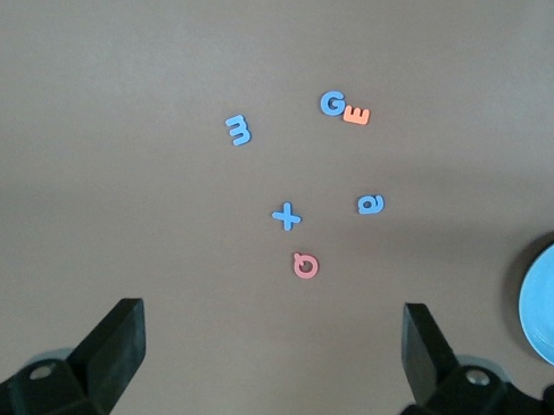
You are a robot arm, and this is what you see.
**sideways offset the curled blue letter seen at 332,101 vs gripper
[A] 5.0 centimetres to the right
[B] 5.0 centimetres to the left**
[A] 5.0 centimetres to the right

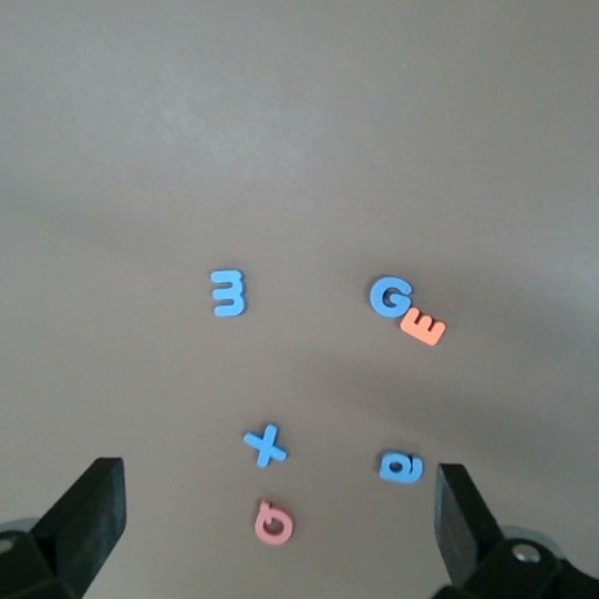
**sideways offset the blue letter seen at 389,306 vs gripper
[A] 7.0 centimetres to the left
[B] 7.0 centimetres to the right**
[B] 7.0 centimetres to the right

